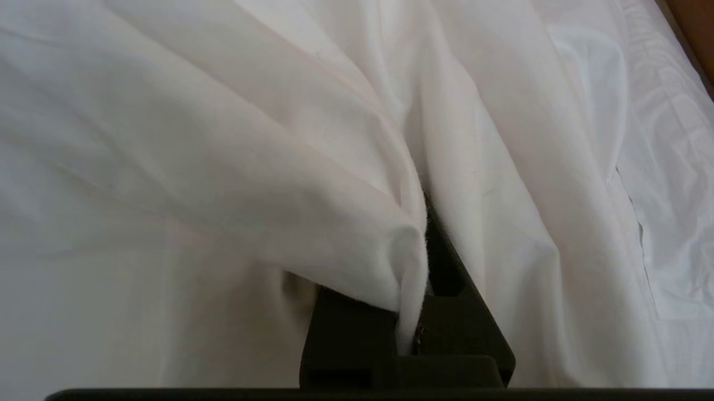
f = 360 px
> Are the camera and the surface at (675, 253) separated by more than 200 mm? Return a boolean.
true
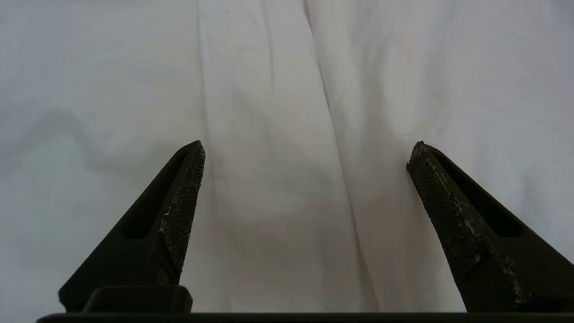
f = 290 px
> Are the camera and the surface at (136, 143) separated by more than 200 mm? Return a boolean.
false
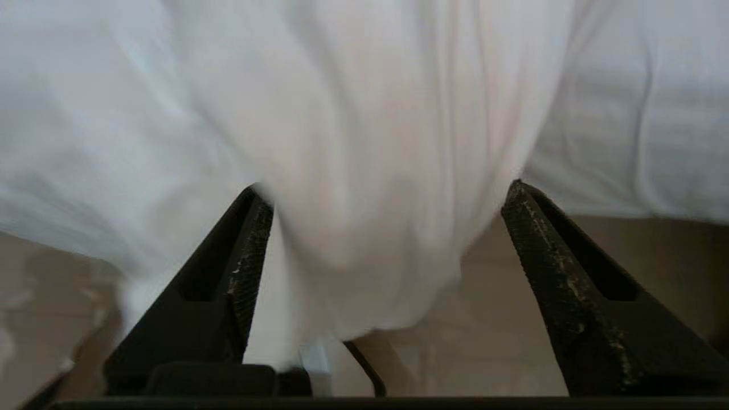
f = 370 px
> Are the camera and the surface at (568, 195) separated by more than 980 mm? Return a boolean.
false
